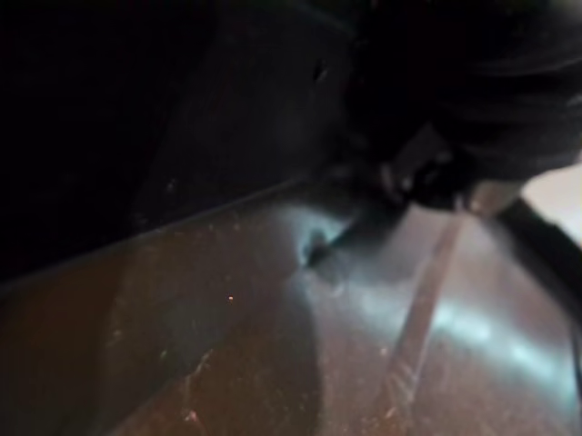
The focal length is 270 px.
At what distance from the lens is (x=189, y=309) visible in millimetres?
112

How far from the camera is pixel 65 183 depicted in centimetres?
11.2

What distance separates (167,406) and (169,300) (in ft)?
0.131

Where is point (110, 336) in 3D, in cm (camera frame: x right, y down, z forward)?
(-6.6, 3.8, 9.6)

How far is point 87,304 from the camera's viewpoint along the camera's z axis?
0.335 ft

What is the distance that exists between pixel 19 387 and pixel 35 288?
0.107ft

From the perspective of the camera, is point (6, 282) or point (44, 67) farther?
point (6, 282)

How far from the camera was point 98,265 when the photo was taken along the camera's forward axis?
0.110 m

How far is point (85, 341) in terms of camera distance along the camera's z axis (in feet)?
0.309

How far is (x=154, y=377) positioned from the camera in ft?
0.311

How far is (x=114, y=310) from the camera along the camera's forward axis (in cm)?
10.3

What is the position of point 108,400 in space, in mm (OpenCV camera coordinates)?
(-55, 50, 79)

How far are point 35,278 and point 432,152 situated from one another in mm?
200

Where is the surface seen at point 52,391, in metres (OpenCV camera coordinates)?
(-0.075, 0.050, 0.083)

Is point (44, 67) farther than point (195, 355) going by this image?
No

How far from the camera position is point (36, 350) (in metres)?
0.090

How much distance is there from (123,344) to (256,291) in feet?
0.171

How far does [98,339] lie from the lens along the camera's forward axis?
3.72 inches
